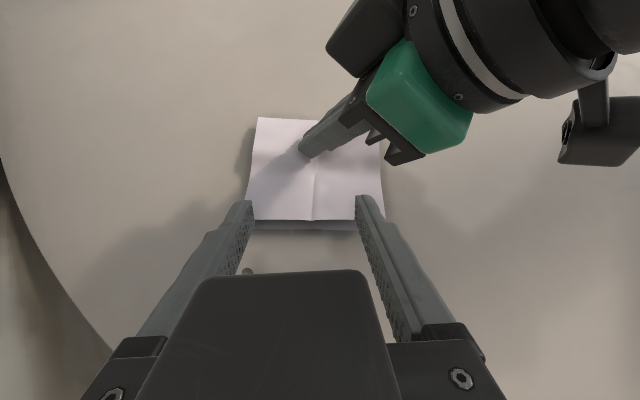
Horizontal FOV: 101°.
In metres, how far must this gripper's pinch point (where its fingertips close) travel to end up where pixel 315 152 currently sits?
0.07

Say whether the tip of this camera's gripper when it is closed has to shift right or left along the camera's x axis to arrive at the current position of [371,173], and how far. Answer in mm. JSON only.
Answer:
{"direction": "right", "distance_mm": 54}

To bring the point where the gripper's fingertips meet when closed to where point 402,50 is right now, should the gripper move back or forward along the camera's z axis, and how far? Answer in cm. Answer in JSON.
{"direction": "back", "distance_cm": 7.4}

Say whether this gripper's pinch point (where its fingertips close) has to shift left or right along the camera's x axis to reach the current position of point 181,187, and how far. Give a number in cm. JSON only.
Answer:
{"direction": "left", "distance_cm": 11.4}

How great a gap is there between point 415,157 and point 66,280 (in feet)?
0.91

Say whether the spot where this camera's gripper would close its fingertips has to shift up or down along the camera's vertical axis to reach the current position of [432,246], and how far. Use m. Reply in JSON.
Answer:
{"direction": "down", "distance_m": 0.030}

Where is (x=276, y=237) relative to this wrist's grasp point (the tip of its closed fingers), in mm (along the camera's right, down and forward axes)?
(-26, 25, 49)

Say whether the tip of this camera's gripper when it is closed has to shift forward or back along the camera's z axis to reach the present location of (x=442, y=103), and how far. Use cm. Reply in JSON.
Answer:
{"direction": "back", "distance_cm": 7.3}

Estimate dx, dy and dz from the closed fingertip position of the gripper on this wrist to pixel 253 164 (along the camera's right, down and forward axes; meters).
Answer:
(-0.048, -0.037, 0.063)

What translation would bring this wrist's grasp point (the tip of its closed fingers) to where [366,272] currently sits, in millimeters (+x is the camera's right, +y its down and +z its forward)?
(45, 49, 35)

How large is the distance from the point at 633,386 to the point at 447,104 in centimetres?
22.7

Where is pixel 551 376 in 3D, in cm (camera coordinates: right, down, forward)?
(15.0, 11.5, 17.3)

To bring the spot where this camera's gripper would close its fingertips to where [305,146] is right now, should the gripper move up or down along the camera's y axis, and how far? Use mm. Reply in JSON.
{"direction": "up", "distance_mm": 50}

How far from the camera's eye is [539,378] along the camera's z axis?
17.3 cm

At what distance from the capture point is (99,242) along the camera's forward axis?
22.5 centimetres

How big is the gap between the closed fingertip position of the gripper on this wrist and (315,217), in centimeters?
3.5

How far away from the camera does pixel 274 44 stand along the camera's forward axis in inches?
11.60

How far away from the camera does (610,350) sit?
0.577ft

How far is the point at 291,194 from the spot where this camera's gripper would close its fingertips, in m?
0.05

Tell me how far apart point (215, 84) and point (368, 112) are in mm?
231
